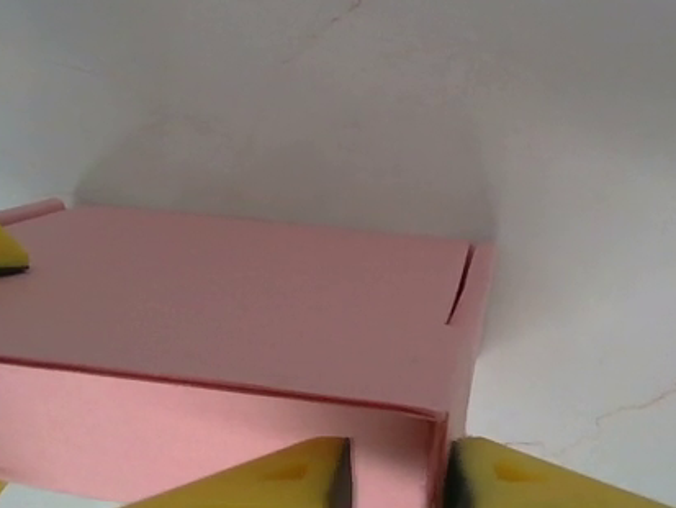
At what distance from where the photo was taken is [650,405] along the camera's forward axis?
0.20m

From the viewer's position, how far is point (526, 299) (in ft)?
0.68

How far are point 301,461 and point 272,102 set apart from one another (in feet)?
0.53

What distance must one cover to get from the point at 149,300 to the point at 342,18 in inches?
4.91

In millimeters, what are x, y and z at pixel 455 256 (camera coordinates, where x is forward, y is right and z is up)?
(187, 35, -1)

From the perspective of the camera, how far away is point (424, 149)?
8.30 inches

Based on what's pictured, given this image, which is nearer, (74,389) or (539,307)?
(74,389)

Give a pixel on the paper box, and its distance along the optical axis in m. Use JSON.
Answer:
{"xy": [198, 297], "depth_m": 0.140}

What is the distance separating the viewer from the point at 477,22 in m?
0.20

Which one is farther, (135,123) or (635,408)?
(135,123)

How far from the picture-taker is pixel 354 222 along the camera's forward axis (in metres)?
0.22

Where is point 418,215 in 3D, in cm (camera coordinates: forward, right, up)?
(21.3, 2.7, 1.3)

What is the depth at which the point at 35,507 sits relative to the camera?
257 mm

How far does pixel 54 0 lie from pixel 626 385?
0.24 metres

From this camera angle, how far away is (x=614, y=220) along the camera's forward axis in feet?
0.65

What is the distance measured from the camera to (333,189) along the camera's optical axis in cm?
21.9

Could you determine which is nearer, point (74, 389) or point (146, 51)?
point (74, 389)

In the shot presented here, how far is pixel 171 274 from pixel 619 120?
0.14 metres
